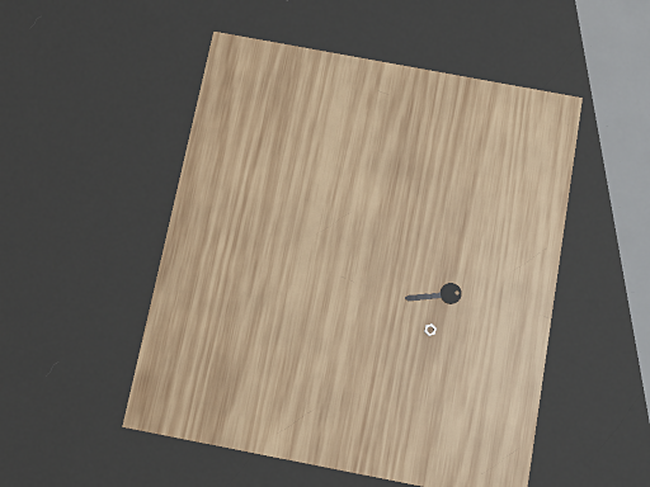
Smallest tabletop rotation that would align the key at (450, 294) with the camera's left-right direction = 15 deg
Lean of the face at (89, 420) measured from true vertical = 90 deg
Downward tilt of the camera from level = 80 deg
